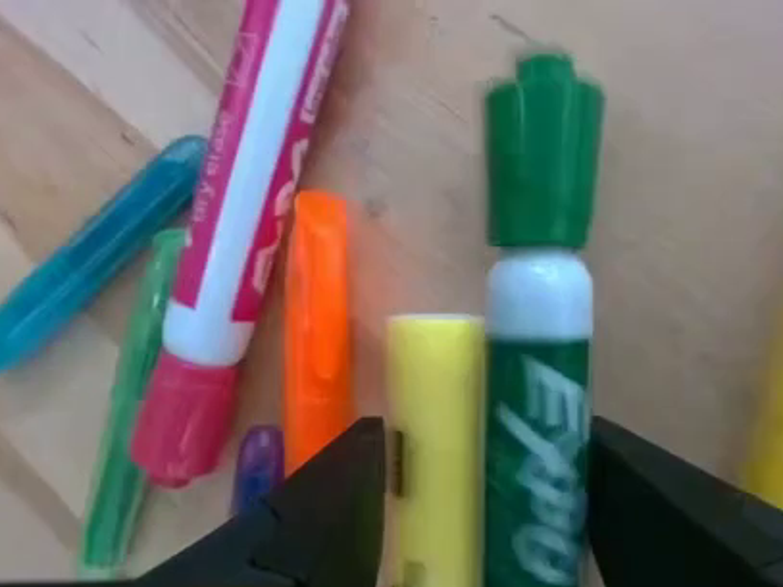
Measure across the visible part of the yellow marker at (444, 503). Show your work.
Actual span ≈ 1.3 cm
Edges: (397, 503), (481, 503)
Apparent span = 481 − 397 = 84 px
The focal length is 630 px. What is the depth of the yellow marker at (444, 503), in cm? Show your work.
Depth = focal length × actual span / apparent span = 630 × 1.3 / 84 = 9.8 cm
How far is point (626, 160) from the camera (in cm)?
9.8
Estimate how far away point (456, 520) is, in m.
0.097
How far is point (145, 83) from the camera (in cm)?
12.7
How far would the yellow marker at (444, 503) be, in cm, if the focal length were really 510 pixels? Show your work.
Depth = focal length × actual span / apparent span = 510 × 1.3 / 84 = 7.9 cm
